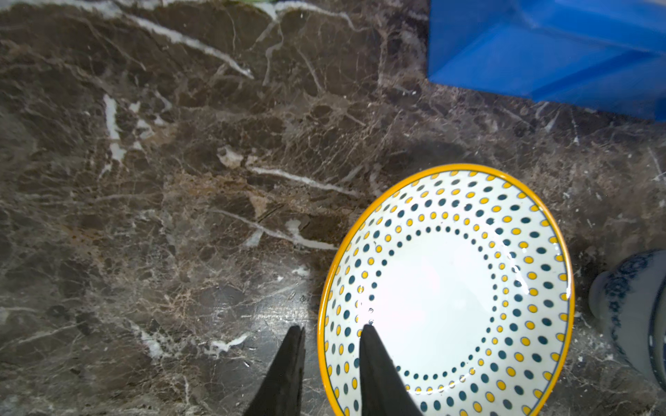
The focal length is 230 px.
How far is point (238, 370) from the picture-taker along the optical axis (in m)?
0.17

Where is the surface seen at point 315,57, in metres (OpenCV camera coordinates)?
(-0.011, -0.104, 0.173)

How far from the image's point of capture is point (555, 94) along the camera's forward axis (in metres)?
0.18

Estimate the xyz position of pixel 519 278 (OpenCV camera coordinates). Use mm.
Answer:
(164, 57, 202)

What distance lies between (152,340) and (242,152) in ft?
0.44

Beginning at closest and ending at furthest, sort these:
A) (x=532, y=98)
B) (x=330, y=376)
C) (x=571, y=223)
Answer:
1. (x=330, y=376)
2. (x=532, y=98)
3. (x=571, y=223)

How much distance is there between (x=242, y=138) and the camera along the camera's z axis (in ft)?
0.54

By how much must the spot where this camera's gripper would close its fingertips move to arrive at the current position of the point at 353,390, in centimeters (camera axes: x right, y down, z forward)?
(1.7, 6.9, 7.0)

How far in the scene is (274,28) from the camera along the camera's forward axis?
0.17 m

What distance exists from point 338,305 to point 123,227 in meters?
0.15

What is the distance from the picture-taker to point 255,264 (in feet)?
0.56

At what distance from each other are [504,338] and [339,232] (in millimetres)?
171

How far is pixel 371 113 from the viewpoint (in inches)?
7.22

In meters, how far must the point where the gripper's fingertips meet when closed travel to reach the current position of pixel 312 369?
0.11

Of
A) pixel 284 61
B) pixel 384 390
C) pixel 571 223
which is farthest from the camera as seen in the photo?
pixel 571 223

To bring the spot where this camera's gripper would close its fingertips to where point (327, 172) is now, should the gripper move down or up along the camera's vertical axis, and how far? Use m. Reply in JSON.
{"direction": "up", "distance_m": 0.076}

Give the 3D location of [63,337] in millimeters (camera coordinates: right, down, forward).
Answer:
(-169, 77, 148)

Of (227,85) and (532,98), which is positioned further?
(532,98)

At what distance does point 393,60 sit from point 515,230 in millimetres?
163

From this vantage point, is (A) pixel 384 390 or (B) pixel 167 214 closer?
(A) pixel 384 390

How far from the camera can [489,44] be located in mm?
135

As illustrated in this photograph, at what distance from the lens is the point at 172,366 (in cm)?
16.1

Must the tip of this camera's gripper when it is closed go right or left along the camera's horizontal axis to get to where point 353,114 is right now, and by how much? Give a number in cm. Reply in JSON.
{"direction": "right", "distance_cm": 1.9}

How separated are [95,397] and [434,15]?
34.6 cm

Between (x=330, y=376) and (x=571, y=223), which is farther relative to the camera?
(x=571, y=223)

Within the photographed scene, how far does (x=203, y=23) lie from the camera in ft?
0.52

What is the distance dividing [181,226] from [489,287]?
24.8 cm
